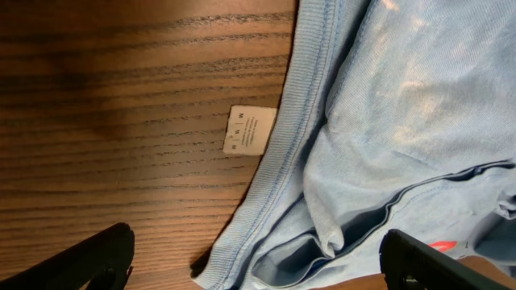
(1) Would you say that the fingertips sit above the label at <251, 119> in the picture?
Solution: no
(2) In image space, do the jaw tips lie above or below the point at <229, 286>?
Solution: above
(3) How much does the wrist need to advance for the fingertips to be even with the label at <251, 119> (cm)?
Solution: 5.2 centimetres
